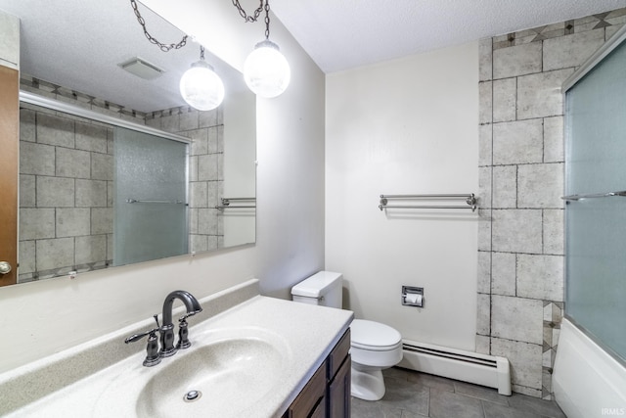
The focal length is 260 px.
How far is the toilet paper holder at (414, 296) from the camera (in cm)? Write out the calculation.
Edges: (412, 286), (412, 306)
Real size ≈ 16.0 cm
Size in pixels = 306 − 286 = 20 px
Distance = focal length × real size / size in pixels = 260 × 16.0 / 20 = 208.0 cm
